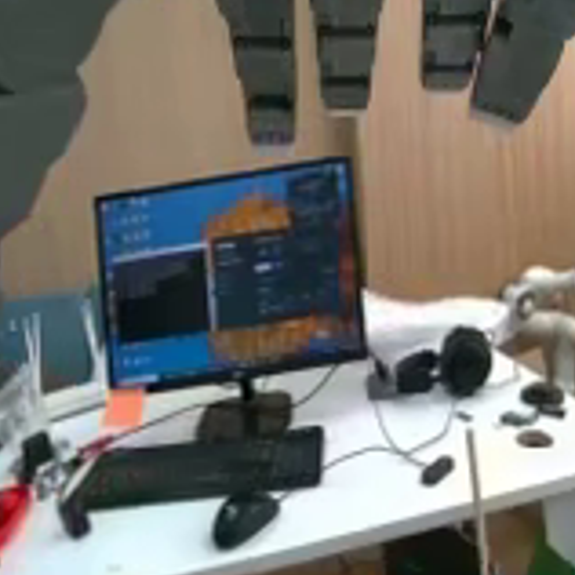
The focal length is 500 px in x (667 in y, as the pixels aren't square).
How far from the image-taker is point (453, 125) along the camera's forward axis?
2552 mm

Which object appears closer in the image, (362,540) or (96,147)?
(362,540)

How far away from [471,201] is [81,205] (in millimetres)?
2054

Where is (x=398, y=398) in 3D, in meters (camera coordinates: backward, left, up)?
(-1.052, -0.236, -0.177)

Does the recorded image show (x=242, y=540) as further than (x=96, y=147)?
No

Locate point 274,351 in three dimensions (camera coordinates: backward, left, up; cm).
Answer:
(-104.0, 2.5, -9.9)

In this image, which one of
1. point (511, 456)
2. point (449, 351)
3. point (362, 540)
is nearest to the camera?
point (362, 540)

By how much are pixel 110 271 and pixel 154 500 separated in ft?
1.287

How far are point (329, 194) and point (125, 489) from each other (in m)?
0.567

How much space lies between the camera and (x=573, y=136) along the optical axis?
2681 millimetres

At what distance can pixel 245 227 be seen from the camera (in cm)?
104.6

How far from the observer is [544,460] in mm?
770

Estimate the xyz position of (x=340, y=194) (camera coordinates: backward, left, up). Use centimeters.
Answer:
(-102.9, -11.0, 14.5)

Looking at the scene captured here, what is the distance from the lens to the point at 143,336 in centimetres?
105.7

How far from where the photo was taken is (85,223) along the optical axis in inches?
104.82

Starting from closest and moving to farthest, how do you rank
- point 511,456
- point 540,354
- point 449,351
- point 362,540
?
point 362,540
point 511,456
point 449,351
point 540,354

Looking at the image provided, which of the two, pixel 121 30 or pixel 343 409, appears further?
pixel 121 30

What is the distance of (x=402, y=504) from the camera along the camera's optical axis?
0.733m

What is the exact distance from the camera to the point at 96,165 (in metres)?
2.644

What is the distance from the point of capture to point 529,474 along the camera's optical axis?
74.2 cm

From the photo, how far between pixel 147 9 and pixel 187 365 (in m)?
2.024

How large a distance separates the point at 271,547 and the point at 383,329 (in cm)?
51.9

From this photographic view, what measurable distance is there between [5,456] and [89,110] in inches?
73.03
